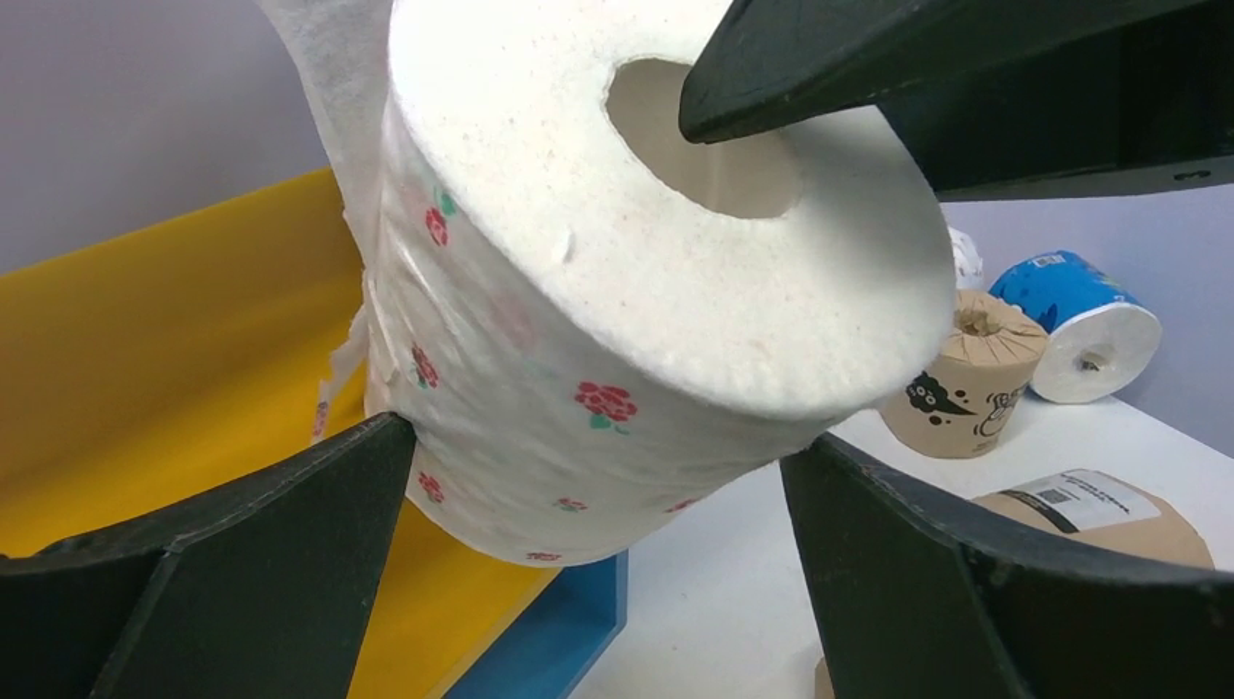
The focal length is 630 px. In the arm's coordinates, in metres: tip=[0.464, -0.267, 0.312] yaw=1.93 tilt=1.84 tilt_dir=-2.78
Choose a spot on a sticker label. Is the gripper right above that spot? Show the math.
Sticker label: at (1092, 497)
Going straight down, the gripper lands at: (592, 428)
Error right in the picture ≈ 0.301 m
Error up in the picture ≈ 0.155 m, after correcting for the viewing angle (in raw pixels, the point is below the landing spot)
Picture right, in the arm's axes = (cos(yaw), sin(yaw)) = (cos(1.93), sin(1.93)) = (-0.352, 0.936)
Picture up, in the arm's axes = (-sin(yaw), cos(yaw)) = (-0.936, -0.352)
Move = error right · picture right + error up · picture up = 0.301 · (-0.352, 0.936) + 0.155 · (-0.936, -0.352) = (-0.251, 0.227) m
New position = tip + move = (0.464, -0.267) + (-0.251, 0.227) = (0.213, -0.040) m
Length of the move = √((-0.251)² + 0.227²) = 0.338 m
Lined up (within 0.02 m)? 0.338 ≥ 0.02, so no
